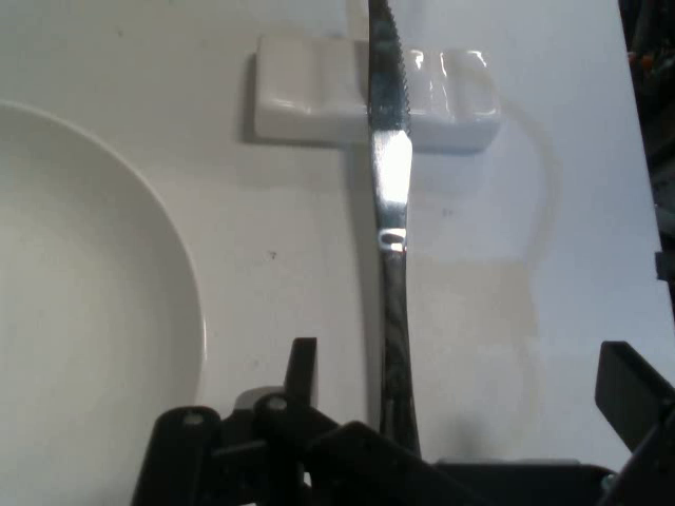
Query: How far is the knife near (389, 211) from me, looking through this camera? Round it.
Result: The depth is 0.26 meters.
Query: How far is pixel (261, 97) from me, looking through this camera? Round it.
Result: The depth is 0.26 meters.
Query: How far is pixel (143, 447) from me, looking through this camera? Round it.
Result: The depth is 0.21 meters.
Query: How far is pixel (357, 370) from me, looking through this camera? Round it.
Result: The depth is 0.25 meters.
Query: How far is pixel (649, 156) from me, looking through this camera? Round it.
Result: The depth is 0.62 meters.
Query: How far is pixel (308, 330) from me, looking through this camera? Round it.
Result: The depth is 0.25 meters.
